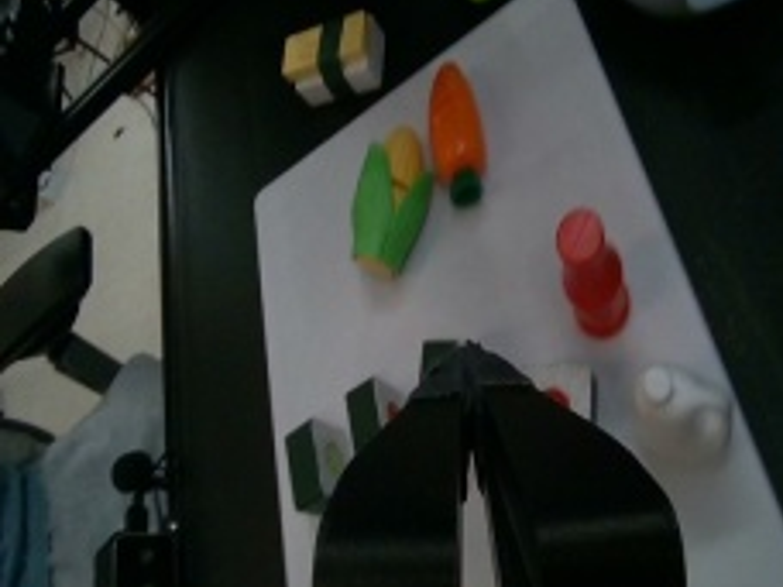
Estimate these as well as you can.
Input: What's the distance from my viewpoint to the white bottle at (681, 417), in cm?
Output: approximately 27 cm
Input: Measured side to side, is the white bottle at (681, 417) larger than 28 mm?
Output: yes
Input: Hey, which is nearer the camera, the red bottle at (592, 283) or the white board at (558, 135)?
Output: the red bottle
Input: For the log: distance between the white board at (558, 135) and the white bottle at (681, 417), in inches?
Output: approximately 7 in
